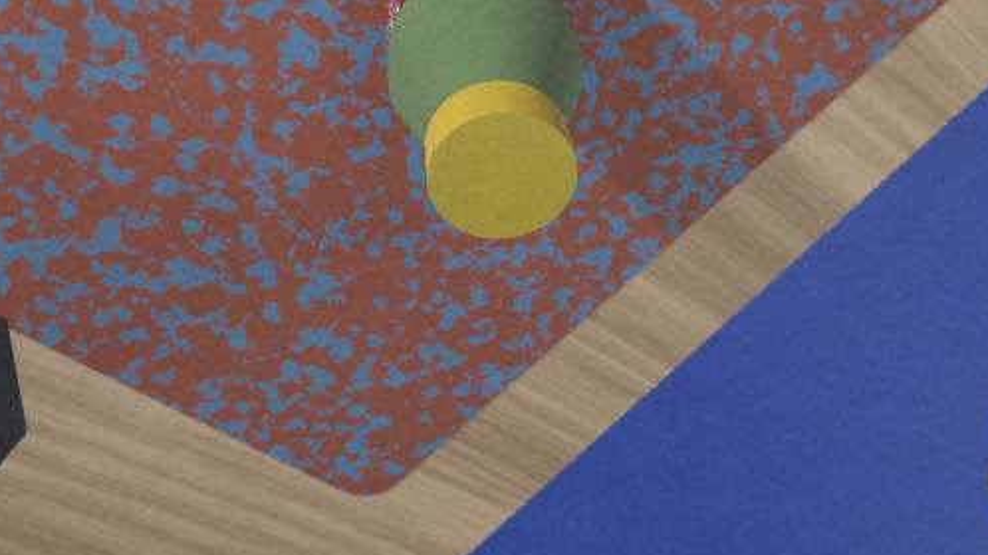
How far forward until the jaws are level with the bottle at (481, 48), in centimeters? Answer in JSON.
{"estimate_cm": 11.5}
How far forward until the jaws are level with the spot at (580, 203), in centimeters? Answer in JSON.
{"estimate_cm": 25.3}
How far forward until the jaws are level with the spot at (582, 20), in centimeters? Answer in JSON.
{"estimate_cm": 24.1}
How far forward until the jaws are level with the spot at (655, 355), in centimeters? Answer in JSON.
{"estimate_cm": 27.3}
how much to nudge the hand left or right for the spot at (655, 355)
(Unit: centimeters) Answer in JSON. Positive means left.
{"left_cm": -2.6}
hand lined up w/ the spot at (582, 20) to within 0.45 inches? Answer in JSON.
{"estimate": false}
